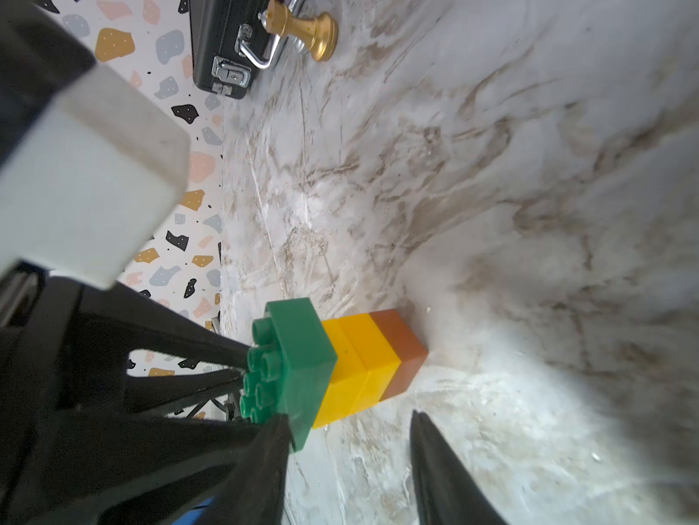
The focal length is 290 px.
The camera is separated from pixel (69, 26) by 45.0 centimetres.
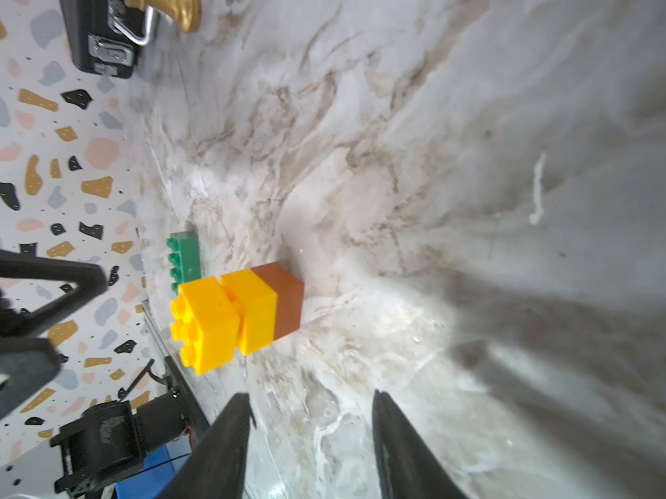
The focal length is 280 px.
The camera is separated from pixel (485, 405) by 10.1 centimetres.
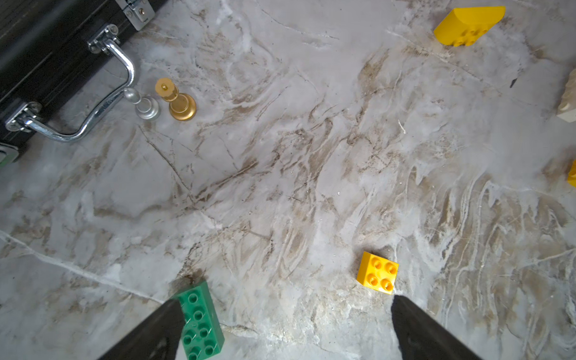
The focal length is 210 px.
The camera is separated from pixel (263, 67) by 25.9 centimetres.
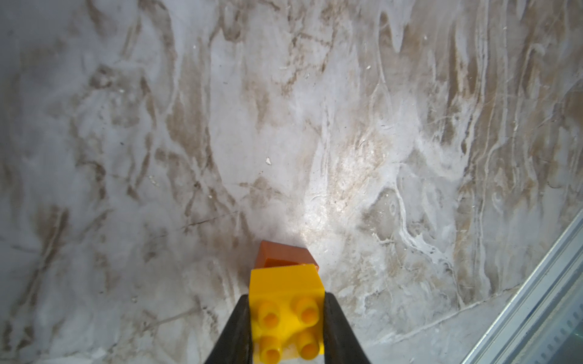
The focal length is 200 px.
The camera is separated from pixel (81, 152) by 9.4 centimetres.
